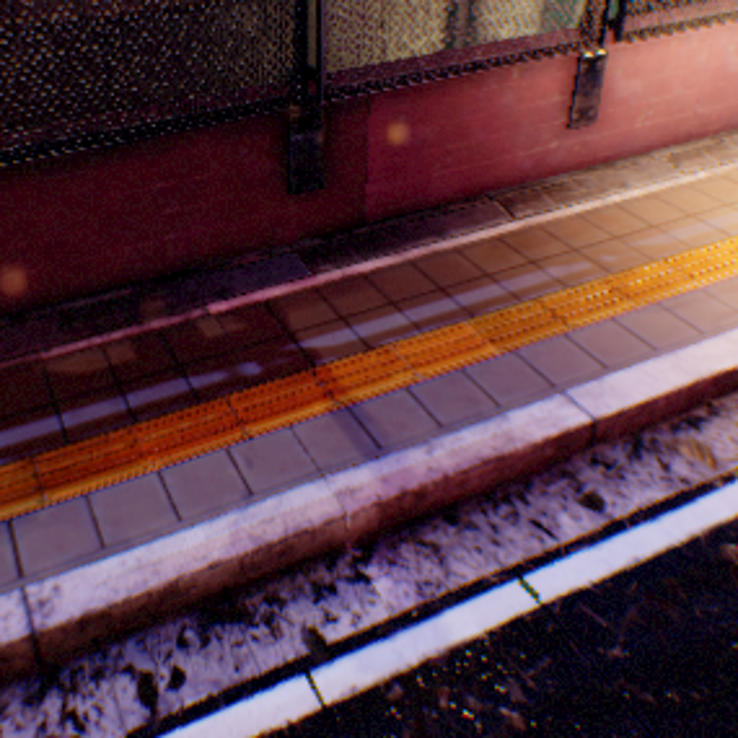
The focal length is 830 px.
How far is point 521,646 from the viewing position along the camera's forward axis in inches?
147

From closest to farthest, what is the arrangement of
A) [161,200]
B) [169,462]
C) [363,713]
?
[363,713]
[169,462]
[161,200]

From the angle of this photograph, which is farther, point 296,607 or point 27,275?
point 27,275

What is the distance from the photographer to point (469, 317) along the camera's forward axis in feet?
16.6

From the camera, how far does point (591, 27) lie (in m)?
5.56

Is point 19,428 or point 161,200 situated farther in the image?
point 161,200

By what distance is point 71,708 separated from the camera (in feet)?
10.9

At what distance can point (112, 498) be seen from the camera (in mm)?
3823

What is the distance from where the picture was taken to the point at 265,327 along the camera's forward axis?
487 cm

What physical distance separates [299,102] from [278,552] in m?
2.53

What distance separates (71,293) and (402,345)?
6.61ft

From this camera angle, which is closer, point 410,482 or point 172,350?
point 410,482

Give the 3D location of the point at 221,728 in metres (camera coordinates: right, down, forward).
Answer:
(-0.58, 1.28, 3.34)

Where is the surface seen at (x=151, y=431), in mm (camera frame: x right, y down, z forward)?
(-1104, 293, 4156)

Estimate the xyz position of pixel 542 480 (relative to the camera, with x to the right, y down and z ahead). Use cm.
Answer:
(79, 48, 439)

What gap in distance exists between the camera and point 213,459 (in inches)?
160

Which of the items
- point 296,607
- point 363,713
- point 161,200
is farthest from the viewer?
point 161,200

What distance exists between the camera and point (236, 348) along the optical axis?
15.4 ft

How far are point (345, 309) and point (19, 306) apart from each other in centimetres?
196

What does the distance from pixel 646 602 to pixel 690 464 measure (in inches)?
35.2

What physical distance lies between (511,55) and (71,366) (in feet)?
11.2

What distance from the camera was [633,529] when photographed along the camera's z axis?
13.9ft

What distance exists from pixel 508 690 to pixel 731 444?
6.21ft
